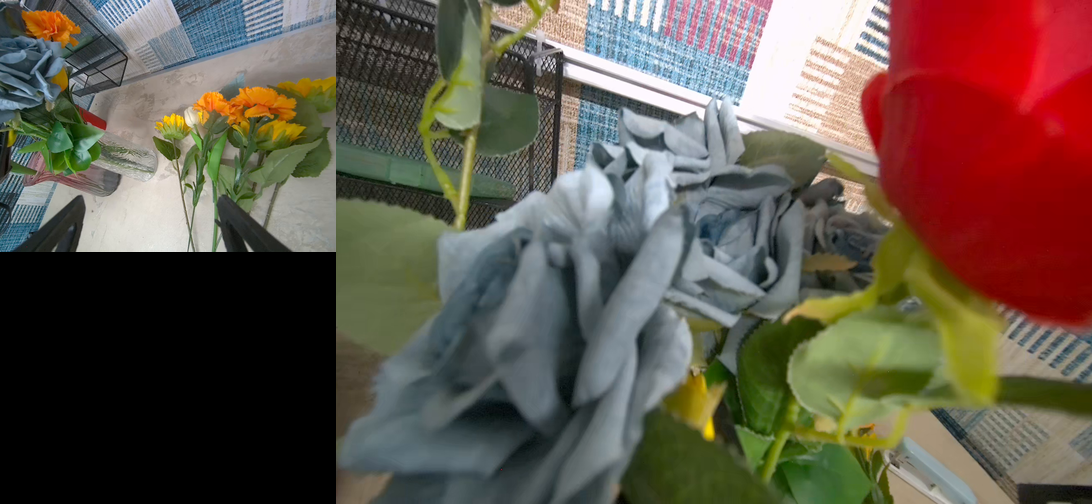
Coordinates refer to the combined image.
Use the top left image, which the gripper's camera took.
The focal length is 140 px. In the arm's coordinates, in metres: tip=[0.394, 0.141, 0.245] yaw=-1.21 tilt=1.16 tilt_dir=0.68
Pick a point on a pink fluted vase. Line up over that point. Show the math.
Pink fluted vase: pixel (73, 181)
Spot straight below the gripper: (227, 219)
Error right in the picture ≈ -0.309 m
Error up in the picture ≈ 0.077 m
Picture right, in the arm's axes = (cos(yaw), sin(yaw)) = (cos(-1.21), sin(-1.21)) = (0.353, -0.936)
Picture up, in the arm's axes = (-sin(yaw), cos(yaw)) = (0.936, 0.353)
Move = error right · picture right + error up · picture up = -0.309 · (0.353, -0.936) + 0.077 · (0.936, 0.353) = (-0.037, 0.316) m
New position = tip + move = (0.394, 0.141) + (-0.037, 0.316) = (0.357, 0.457) m
Distance to move = √((-0.037)² + 0.316²) = 0.318 m
Lined up already (within 0.02 m)? 0.318 ≥ 0.02, so no
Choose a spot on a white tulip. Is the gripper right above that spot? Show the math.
White tulip: pixel (192, 116)
Spot straight below the gripper: (227, 219)
Error right in the picture ≈ -0.012 m
Error up in the picture ≈ 0.182 m
Picture right, in the arm's axes = (cos(yaw), sin(yaw)) = (cos(-1.21), sin(-1.21)) = (0.353, -0.936)
Picture up, in the arm's axes = (-sin(yaw), cos(yaw)) = (0.936, 0.353)
Move = error right · picture right + error up · picture up = -0.012 · (0.353, -0.936) + 0.182 · (0.936, 0.353) = (0.166, 0.075) m
New position = tip + move = (0.394, 0.141) + (0.166, 0.075) = (0.560, 0.216) m
Distance to move = √(0.166² + 0.075²) = 0.182 m
Lined up (within 0.02 m)? 0.182 ≥ 0.02, so no
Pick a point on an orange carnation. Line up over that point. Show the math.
Orange carnation: pixel (50, 24)
Spot straight below the gripper: (227, 219)
Error right in the picture ≈ -0.104 m
Error up in the picture ≈ 0.204 m
Picture right, in the arm's axes = (cos(yaw), sin(yaw)) = (cos(-1.21), sin(-1.21)) = (0.353, -0.936)
Picture up, in the arm's axes = (-sin(yaw), cos(yaw)) = (0.936, 0.353)
Move = error right · picture right + error up · picture up = -0.104 · (0.353, -0.936) + 0.204 · (0.936, 0.353) = (0.154, 0.169) m
New position = tip + move = (0.394, 0.141) + (0.154, 0.169) = (0.548, 0.310) m
Distance to move = √(0.154² + 0.169²) = 0.229 m
Lined up already (within 0.02 m)? 0.229 ≥ 0.02, so no
